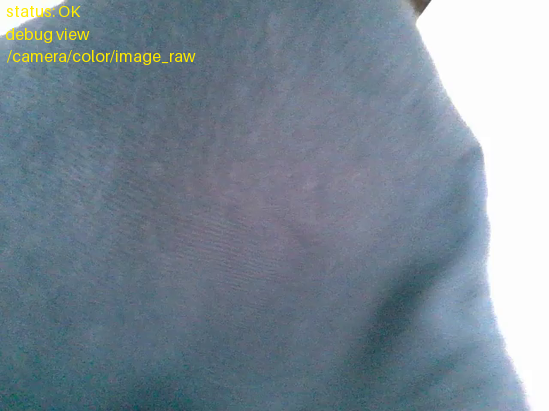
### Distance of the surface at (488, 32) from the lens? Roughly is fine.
That's 5 inches.

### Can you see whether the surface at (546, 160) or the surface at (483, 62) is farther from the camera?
The more distant is the surface at (483, 62).

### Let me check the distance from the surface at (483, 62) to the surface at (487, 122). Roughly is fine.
My estimate is 1 inch.

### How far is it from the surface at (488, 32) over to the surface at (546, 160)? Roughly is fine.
2 inches

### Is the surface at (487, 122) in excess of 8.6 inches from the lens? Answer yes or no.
No.

